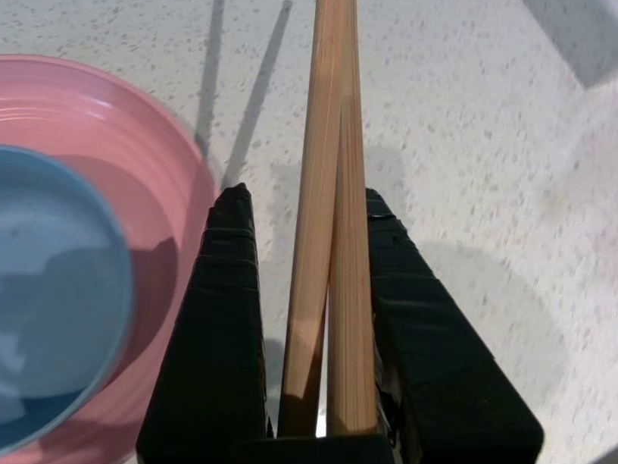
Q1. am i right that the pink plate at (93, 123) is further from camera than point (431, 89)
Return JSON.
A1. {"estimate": false}

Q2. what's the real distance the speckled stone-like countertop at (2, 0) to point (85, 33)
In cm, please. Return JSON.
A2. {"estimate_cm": 5.3}

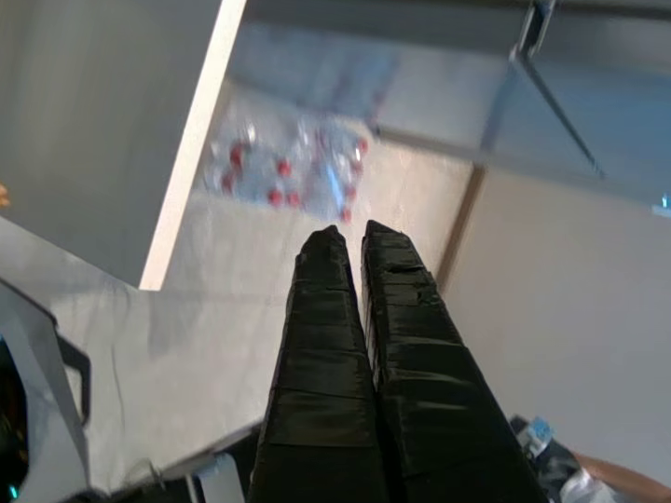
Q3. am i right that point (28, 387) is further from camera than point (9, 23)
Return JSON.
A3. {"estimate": true}

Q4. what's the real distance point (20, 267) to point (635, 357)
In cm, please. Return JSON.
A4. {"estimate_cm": 190.2}

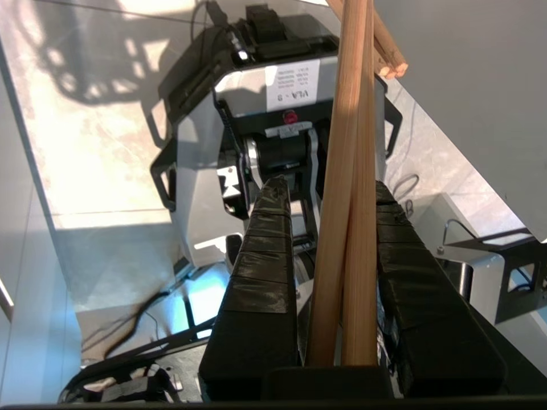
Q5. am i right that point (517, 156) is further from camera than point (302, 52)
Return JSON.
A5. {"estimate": false}

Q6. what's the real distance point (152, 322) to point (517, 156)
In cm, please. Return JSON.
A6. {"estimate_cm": 178.9}

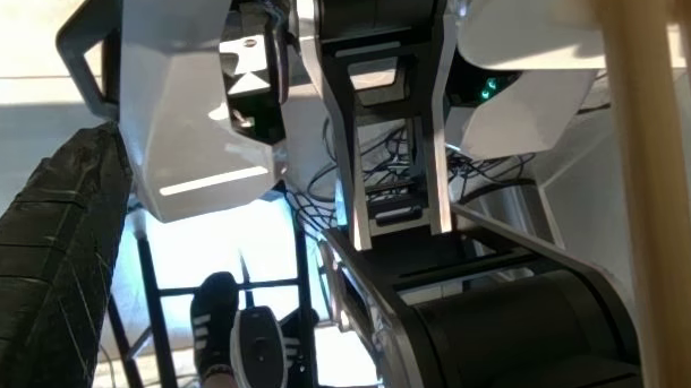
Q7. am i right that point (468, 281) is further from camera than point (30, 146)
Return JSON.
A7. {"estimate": false}

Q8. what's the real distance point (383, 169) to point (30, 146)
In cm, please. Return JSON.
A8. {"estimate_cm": 64.8}

